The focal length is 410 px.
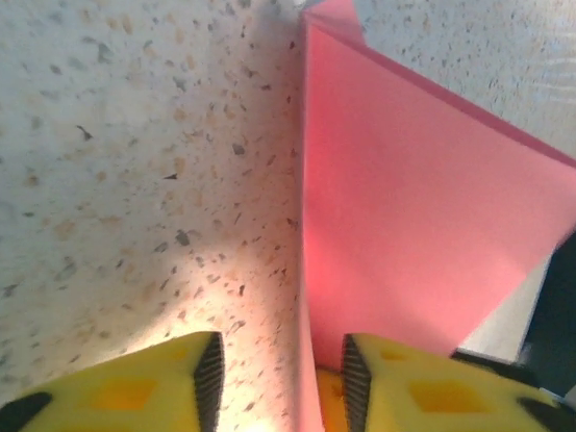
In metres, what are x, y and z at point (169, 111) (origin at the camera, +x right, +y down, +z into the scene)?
(-0.026, -0.023, 0.087)

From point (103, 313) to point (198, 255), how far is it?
2.6 cm

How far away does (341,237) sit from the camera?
0.129 meters

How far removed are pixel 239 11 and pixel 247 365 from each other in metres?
0.105

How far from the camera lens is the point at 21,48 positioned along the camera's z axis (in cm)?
6.4

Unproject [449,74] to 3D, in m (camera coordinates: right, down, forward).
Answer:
(0.072, -0.063, 0.179)

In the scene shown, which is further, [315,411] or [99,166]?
[315,411]

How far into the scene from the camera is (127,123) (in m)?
0.081

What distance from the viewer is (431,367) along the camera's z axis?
0.243ft

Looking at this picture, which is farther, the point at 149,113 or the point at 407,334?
the point at 407,334

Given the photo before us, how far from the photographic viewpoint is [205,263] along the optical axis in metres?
0.107

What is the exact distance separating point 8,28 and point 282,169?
0.073 metres

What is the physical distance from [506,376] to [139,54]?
14.1 cm

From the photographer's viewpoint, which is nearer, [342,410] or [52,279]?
[52,279]

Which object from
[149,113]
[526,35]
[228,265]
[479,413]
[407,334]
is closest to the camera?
[479,413]

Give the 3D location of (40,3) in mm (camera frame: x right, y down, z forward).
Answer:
(-41, -35, 64)

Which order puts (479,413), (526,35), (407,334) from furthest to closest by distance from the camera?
(526,35)
(407,334)
(479,413)

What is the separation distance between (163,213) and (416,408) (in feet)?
0.211

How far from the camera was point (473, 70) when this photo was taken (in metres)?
0.197

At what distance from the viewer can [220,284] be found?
0.113 meters

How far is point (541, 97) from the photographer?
11.71 inches

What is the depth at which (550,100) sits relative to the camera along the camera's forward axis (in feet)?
1.051

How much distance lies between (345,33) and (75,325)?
0.344 feet
